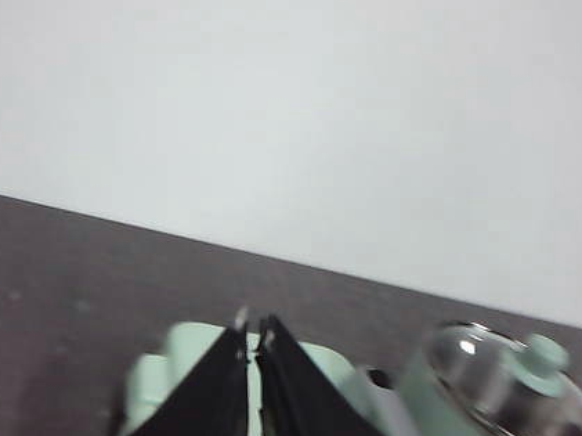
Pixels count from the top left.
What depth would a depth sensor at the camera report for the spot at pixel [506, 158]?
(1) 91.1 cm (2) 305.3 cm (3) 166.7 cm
(1)
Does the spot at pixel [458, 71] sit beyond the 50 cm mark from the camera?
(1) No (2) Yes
(2)
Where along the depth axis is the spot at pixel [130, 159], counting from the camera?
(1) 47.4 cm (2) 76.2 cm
(2)
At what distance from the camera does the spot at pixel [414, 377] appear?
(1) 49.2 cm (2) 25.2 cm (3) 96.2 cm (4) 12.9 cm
(1)
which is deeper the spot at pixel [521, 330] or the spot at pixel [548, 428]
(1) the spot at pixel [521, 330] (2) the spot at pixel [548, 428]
(1)
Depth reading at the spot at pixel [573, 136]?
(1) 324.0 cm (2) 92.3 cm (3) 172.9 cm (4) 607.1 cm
(2)
